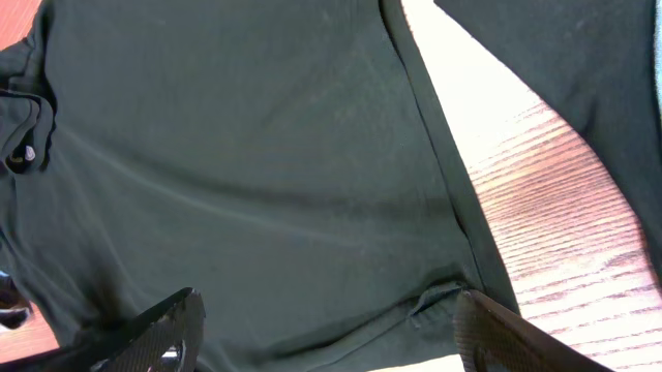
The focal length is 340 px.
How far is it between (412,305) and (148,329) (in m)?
0.202

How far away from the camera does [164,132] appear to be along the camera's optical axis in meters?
0.310

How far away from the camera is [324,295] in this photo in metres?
0.269

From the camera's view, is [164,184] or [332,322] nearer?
[332,322]

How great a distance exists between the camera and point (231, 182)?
0.942 feet

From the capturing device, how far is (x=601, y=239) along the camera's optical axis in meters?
0.182

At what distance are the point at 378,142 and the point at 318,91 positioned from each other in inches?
2.21

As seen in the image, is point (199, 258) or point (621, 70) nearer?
point (621, 70)

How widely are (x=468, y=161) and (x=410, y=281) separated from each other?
92 mm

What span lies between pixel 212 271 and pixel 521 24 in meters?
0.306

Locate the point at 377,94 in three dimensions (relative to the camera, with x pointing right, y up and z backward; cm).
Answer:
(3.2, 5.9, -21.9)

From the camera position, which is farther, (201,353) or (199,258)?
(201,353)

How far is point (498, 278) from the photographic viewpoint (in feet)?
0.686

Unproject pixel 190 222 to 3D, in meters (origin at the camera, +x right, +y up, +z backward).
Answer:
(-0.130, -0.036, -0.319)

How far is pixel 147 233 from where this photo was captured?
1.150 feet

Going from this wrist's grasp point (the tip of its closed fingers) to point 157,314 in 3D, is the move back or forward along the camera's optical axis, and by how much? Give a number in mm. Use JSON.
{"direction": "back", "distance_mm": 21}

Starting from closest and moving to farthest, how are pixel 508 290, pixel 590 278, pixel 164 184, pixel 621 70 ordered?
1. pixel 621 70
2. pixel 590 278
3. pixel 508 290
4. pixel 164 184

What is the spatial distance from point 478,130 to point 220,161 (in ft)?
0.664

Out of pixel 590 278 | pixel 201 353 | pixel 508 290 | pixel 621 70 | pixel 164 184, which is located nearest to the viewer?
pixel 621 70

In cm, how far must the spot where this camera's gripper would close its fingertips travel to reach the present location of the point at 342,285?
17.1

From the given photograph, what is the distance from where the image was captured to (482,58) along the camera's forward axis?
189 millimetres

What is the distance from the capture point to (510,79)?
0.608 ft

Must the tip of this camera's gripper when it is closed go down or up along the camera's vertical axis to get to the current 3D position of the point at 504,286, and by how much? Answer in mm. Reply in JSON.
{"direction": "down", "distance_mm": 29}

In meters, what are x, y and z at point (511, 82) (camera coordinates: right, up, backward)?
(0.102, 0.057, -0.185)

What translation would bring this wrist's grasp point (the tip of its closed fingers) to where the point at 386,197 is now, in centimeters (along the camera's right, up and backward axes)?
(4.0, 2.6, -13.5)

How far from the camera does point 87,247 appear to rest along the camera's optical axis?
407 millimetres

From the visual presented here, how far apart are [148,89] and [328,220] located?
21.0cm
